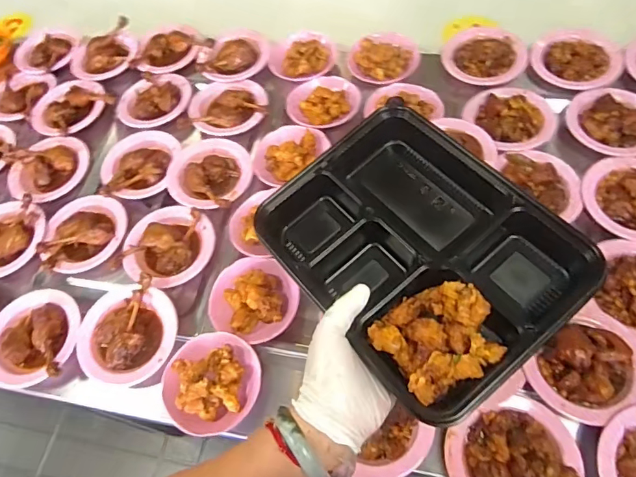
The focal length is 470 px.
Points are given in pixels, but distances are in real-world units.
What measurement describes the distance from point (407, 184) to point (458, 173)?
0.176 ft

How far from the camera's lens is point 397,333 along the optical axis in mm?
408

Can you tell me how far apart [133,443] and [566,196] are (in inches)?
52.83

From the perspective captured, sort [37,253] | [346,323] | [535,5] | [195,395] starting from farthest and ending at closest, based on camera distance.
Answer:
[535,5] > [37,253] > [195,395] > [346,323]

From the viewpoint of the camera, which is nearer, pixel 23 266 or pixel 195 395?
pixel 195 395

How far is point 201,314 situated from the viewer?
0.72 metres

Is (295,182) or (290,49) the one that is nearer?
(295,182)

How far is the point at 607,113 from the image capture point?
0.76 metres

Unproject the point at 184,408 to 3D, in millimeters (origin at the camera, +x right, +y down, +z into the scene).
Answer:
(-172, 219, 610)

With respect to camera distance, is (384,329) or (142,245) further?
(142,245)

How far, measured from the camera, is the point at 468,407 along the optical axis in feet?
1.24

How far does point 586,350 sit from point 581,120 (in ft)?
1.27

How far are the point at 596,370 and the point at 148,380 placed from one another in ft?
1.89

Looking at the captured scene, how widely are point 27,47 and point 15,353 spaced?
728 millimetres

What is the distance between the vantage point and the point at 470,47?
0.86 meters

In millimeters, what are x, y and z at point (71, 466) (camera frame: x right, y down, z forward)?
(-717, 663, 1374)

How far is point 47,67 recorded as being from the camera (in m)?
1.00

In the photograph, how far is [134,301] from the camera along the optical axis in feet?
2.27

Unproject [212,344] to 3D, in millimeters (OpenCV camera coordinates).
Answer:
(-146, 146, 652)

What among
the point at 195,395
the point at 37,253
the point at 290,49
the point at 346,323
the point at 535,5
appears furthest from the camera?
the point at 535,5

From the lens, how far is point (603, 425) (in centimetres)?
54.5

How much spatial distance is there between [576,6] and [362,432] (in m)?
1.07

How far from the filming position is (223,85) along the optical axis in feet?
3.00
